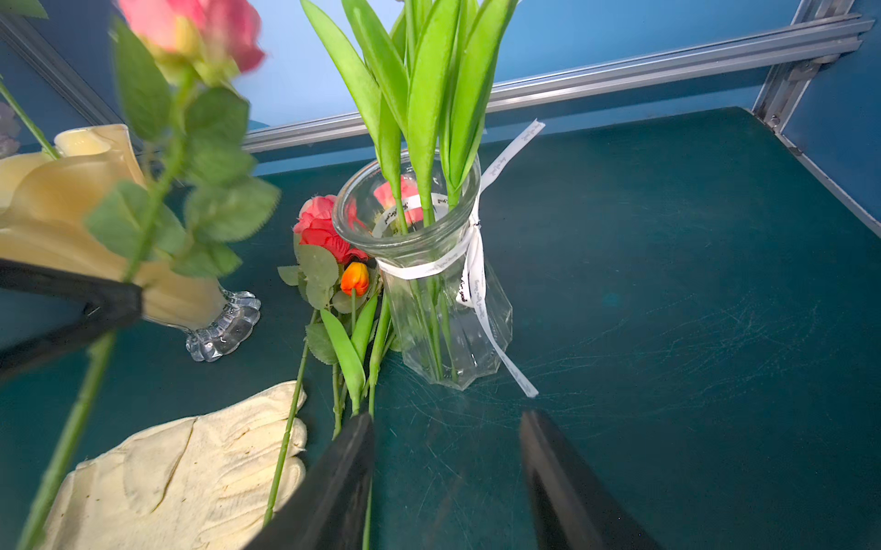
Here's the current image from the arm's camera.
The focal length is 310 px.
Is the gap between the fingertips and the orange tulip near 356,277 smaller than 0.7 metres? Yes.
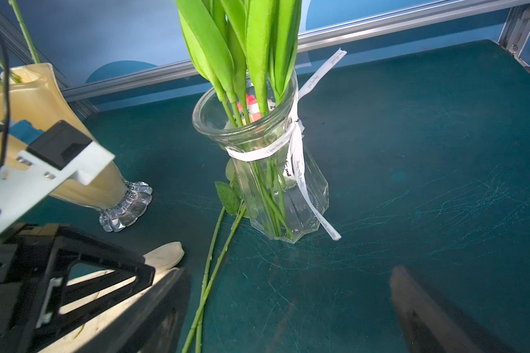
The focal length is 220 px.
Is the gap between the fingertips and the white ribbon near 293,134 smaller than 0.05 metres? No.
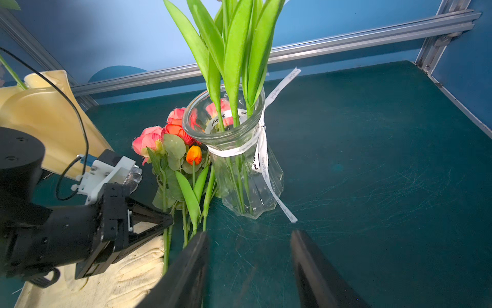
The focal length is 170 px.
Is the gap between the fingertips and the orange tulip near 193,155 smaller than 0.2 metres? No.
